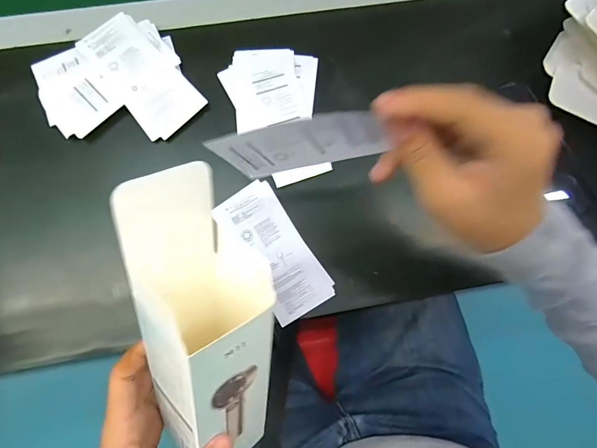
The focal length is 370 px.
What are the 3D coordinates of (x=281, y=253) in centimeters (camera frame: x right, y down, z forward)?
(-1.7, 2.6, 34.0)

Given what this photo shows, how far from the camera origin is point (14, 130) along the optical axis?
331 mm

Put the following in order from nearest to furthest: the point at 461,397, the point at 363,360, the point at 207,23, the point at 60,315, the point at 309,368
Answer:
the point at 60,315
the point at 207,23
the point at 461,397
the point at 363,360
the point at 309,368

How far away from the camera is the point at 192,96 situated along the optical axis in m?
0.344

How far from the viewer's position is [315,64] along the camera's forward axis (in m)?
0.372

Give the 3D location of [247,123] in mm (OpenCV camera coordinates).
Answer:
(-51, -99, 355)

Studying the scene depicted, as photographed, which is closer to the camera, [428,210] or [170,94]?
[428,210]

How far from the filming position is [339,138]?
213 millimetres

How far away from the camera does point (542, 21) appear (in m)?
0.395

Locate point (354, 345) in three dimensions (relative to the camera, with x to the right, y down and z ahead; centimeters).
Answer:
(7.5, 16.3, 51.9)

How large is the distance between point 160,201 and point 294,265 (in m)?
0.161

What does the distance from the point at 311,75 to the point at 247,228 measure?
0.555 ft

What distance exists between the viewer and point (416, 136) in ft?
0.625

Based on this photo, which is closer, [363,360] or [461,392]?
[461,392]

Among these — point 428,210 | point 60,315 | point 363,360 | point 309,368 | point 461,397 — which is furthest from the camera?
point 309,368

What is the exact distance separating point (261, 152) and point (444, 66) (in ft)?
0.895

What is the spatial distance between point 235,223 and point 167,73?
0.160m

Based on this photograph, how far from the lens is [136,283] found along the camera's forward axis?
0.212 metres

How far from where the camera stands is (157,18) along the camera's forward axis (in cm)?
35.5

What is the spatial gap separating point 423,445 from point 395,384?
75 millimetres

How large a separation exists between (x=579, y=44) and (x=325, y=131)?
338 millimetres

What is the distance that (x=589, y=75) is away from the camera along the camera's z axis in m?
0.369

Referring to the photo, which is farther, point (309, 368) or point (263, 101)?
point (309, 368)
